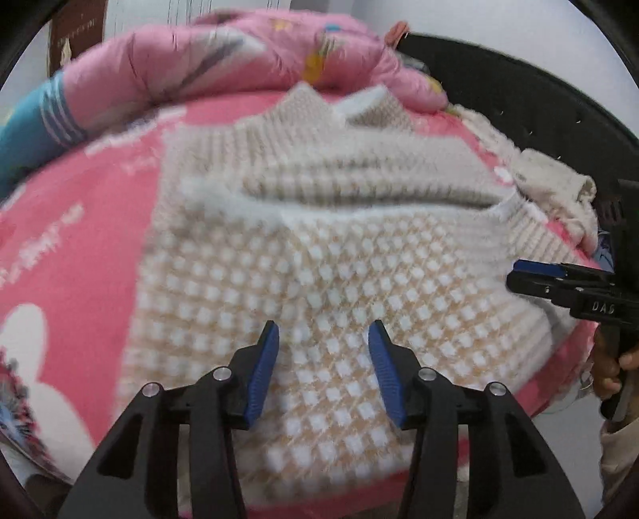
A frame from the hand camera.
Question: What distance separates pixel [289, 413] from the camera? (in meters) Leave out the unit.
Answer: 0.097

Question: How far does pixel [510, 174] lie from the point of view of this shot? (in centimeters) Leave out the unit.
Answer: 39.6

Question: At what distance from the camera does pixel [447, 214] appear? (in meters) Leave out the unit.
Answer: 0.194

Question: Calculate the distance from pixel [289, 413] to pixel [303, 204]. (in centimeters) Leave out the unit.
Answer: 13.9

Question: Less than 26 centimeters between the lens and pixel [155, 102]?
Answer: No.

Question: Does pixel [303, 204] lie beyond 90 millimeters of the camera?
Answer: Yes.

